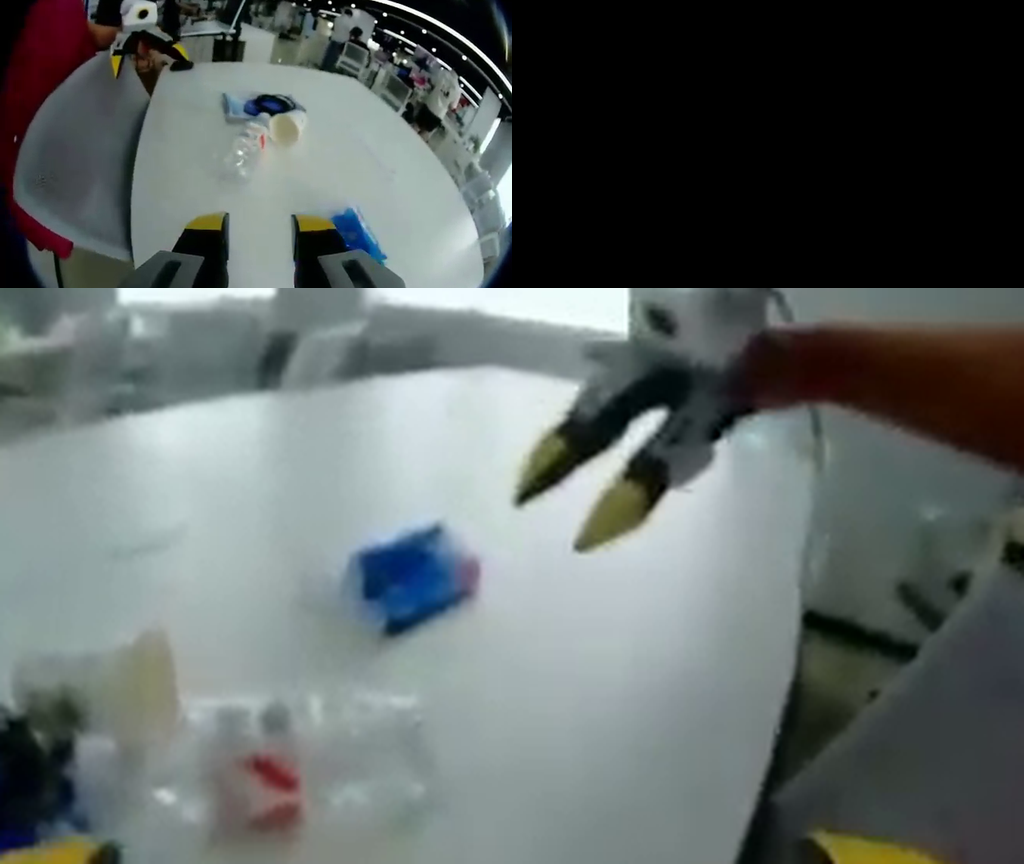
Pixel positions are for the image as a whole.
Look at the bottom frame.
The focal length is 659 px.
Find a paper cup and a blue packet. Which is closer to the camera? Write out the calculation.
Paper cup: pixel (106, 683), depth ≈ 30.3 cm
Blue packet: pixel (409, 577), depth ≈ 53.5 cm
Comparison: 30.3 < 53.5
Answer: paper cup
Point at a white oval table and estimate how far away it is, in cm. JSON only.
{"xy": [462, 772], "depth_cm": 35.2}
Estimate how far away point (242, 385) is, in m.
2.58
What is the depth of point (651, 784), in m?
0.35
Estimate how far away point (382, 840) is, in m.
0.30
